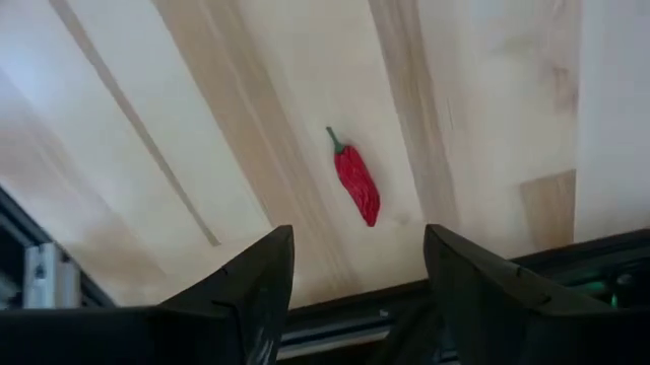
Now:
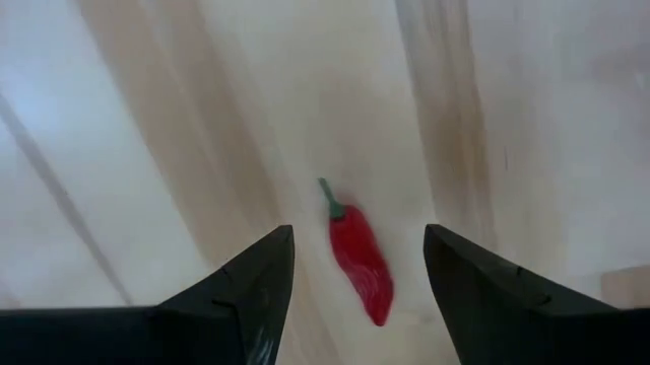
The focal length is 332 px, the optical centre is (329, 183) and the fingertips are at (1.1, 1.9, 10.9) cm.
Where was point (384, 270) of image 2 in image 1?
[372, 188]
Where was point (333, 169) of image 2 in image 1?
[335, 116]
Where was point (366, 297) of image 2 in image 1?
[361, 207]
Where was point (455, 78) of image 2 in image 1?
[411, 48]
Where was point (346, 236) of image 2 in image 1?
[346, 166]
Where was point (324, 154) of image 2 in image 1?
[329, 106]
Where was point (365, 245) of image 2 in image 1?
[359, 171]
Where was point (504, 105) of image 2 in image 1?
[445, 68]
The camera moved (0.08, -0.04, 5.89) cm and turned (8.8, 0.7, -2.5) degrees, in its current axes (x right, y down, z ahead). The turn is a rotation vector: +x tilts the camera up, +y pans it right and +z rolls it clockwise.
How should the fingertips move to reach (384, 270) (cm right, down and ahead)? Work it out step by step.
Same point in image 1: (372, 188)
Lens distortion: small
With the camera's turn undone = (372, 188) rotated by (-8.8, -0.7, 2.5) degrees = (367, 241)
Shift in y = 241 - 270 = -29 px
Pixels from centre = 241 - 183 = 58 px
Depth = (focal length × move down - pixels from centre × move ahead) / shift = (332 × (-0.04) - 58 × 5.89) / (-29) = (-13.28 - 341.62) / (-29) = -354.9 / (-29) = 12.2 cm
Right of the camera = (x - centre x) × depth / focal length = (384 - 329) × 12.2 / 332 = 2.0 cm
Down from the camera = (y - centre y) × depth / focal length = (270 - 183) × 12.2 / 332 = 3.2 cm
Offset = (right, down, depth) - fingertips = (2.0, 3.2, 12.2) - (1.1, 1.9, 10.9) = (0.9, 1.3, 1.3) cm
Between the fingers? maybe
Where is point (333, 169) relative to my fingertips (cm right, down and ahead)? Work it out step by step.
Same point in image 1: (335, 116)
Lens distortion: small
With the camera's turn undone = (335, 116) rotated by (-8.8, -0.7, 2.5) degrees = (333, 168)
Shift in y = 168 - 169 = -1 px, too small to triangulate
Depth ≈ 11.2 cm
Right of the camera = (x - centre x) × depth / focal length = (333 - 329) × 11.2 / 332 = 0.1 cm
Down from the camera = (y - centre y) × depth / focal length = (169 - 183) × 11.2 / 332 = -0.5 cm
Offset = (right, down, depth) - fingertips = (0.1, -0.5, 11.2) - (1.1, 1.9, 10.9) = (-1.0, -2.4, 0.3) cm
Between the fingers? no
